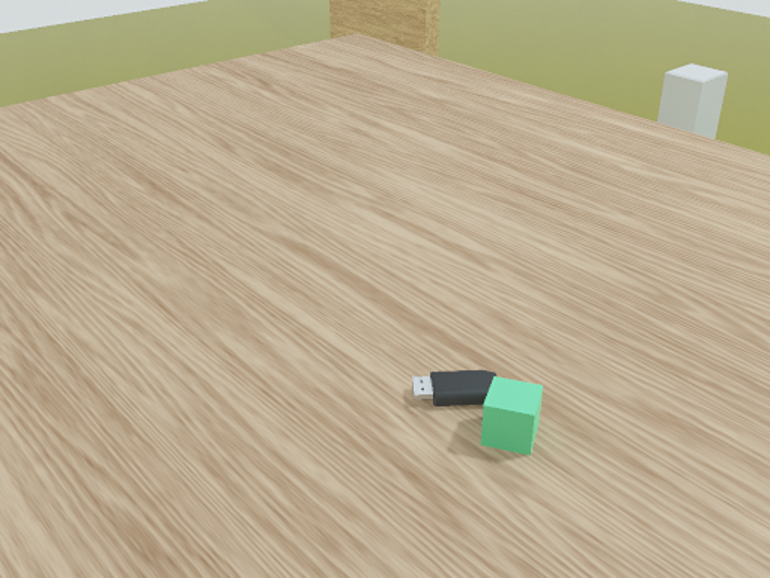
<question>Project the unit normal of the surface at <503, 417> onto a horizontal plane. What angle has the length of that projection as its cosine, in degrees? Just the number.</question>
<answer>1</answer>
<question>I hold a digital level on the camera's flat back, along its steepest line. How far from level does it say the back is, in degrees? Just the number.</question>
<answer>60</answer>
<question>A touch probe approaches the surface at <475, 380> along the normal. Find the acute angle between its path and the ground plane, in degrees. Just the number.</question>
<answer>90</answer>
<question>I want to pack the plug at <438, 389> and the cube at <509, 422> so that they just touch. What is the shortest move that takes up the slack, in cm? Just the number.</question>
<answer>0.6</answer>
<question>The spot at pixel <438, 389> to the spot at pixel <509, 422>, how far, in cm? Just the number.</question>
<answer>4.4</answer>
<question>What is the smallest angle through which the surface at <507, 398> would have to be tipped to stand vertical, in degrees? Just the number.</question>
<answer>90</answer>
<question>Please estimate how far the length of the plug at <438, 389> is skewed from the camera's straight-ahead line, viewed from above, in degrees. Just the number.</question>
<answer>86</answer>
